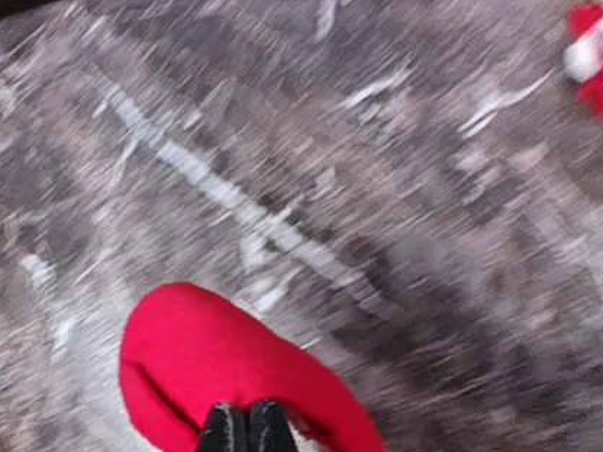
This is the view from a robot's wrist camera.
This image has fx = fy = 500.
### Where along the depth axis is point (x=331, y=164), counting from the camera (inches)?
Looks like 10.9in.

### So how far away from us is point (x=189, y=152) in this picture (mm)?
The depth is 292mm.

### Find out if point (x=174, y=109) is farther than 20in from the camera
nope

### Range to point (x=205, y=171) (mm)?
It's about 286mm away.

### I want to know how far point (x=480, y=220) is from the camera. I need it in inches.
Depth: 10.0in.

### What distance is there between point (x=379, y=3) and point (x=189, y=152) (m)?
About 0.163m, straight-line.

